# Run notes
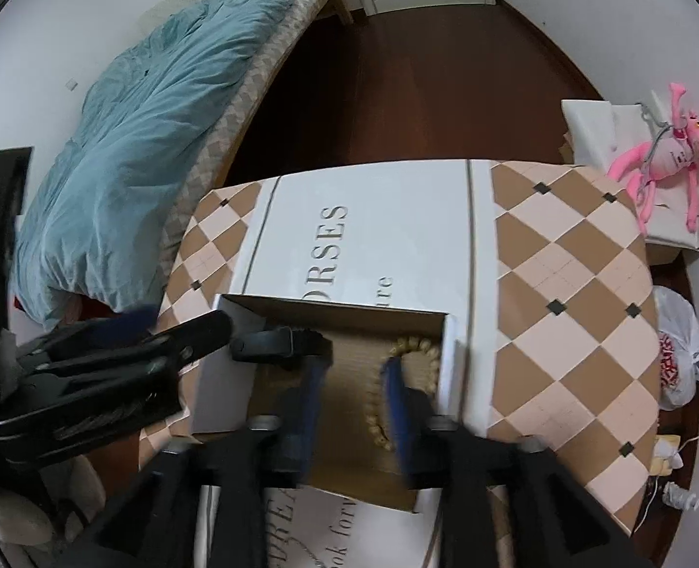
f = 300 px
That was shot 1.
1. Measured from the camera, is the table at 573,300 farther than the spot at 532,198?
No.
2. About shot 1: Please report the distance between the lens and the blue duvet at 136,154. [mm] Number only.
342
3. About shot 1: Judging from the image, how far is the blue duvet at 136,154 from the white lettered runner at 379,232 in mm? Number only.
389
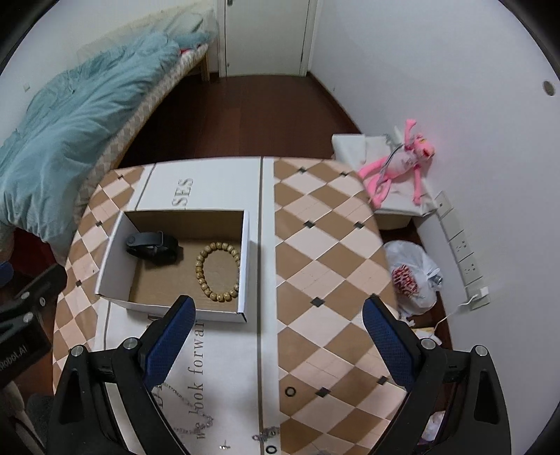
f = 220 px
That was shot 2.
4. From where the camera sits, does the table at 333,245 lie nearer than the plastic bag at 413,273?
Yes.
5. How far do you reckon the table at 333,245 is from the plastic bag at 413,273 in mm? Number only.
459
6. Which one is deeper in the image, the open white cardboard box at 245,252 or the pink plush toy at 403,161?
pink plush toy
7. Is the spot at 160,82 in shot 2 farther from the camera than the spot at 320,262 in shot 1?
Yes.
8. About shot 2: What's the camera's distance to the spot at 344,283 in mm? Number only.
287
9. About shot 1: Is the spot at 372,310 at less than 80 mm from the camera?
No.
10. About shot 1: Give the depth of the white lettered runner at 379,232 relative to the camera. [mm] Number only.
283
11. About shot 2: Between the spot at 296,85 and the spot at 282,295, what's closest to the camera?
spot at 282,295
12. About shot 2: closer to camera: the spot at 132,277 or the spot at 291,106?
spot at 132,277
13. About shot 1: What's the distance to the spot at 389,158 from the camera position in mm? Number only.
907
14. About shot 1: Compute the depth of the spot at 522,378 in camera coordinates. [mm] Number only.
196
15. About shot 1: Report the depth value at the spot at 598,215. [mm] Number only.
212
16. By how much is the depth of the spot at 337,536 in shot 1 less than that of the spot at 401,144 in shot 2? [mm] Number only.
513
